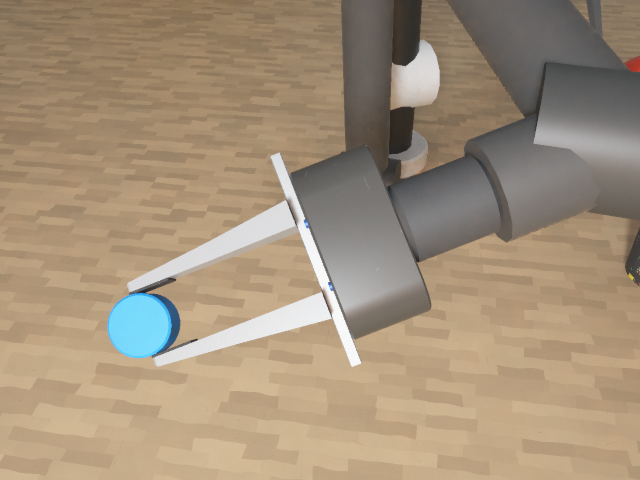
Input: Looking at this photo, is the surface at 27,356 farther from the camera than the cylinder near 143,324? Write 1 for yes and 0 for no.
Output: 1
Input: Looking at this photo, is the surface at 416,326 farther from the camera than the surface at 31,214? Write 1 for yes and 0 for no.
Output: 0
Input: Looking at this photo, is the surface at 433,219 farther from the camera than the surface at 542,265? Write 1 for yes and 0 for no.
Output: 0
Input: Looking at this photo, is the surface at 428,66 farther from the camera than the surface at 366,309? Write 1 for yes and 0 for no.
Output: 1
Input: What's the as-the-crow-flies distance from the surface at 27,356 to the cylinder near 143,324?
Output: 538 mm.
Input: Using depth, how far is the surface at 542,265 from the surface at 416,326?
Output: 224 mm.
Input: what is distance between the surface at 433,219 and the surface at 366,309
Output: 55 mm.
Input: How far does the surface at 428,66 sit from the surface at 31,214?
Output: 659 mm.
